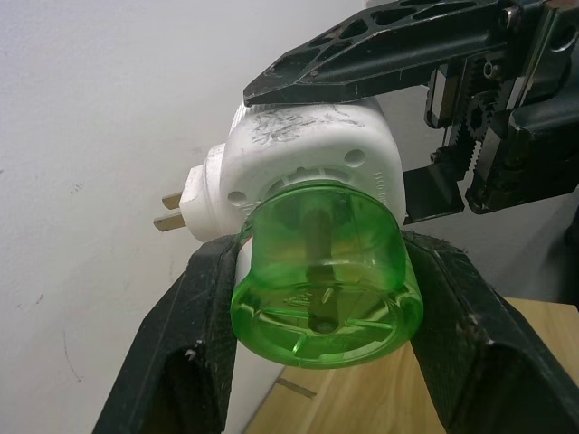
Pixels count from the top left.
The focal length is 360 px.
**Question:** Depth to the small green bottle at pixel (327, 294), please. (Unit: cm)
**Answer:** ~6.8cm.

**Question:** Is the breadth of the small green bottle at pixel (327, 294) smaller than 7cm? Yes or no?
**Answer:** Yes.

